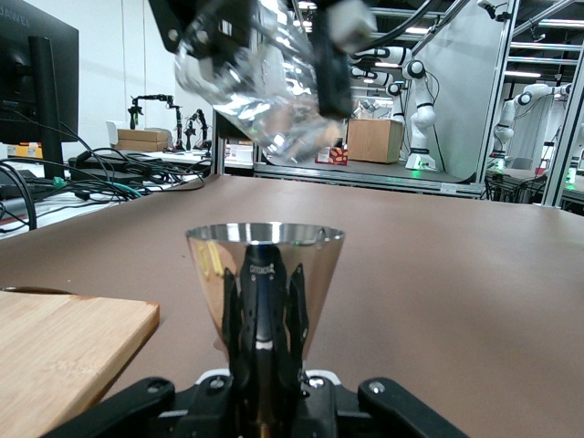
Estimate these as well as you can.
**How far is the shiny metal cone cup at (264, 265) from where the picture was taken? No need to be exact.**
I'd estimate 4 in.

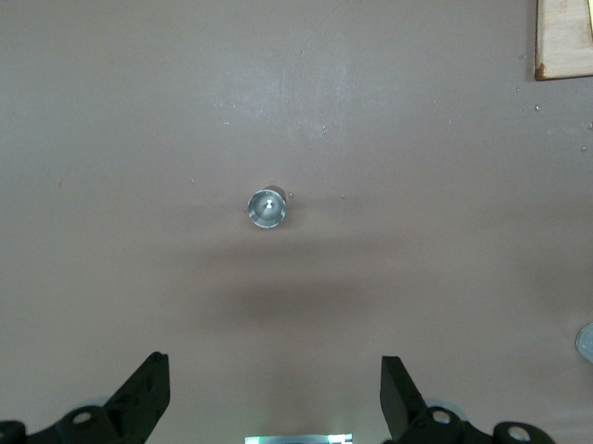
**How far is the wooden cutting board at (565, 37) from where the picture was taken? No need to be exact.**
I'd estimate 20 in.

